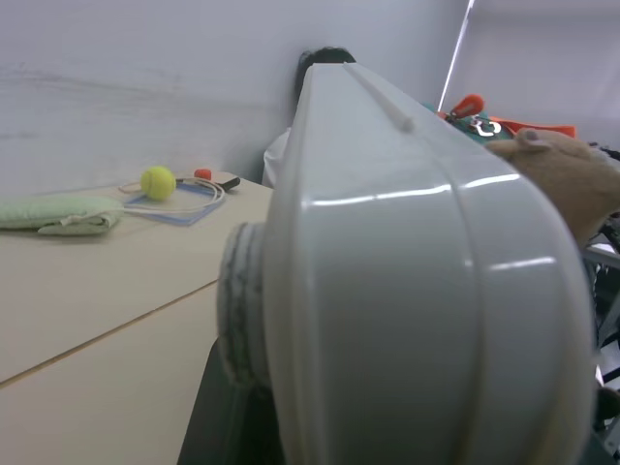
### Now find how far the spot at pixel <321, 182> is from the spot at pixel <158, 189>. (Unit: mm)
Roughly 719 mm.

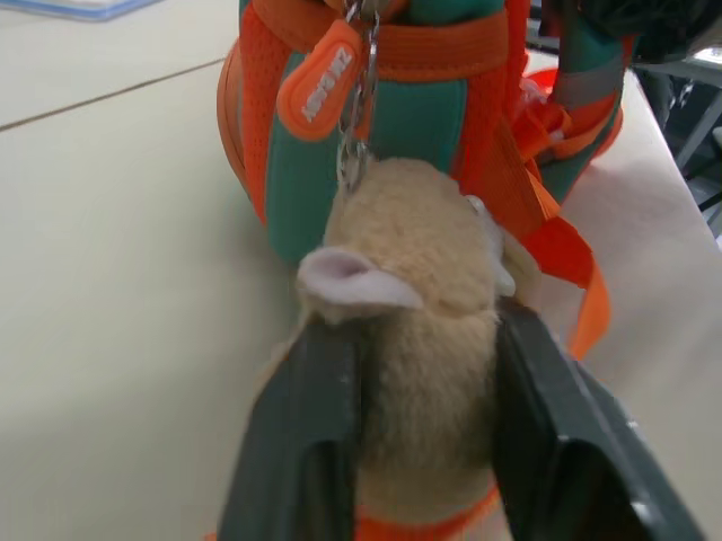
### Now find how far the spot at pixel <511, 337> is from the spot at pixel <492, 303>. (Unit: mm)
Roughly 8 mm.

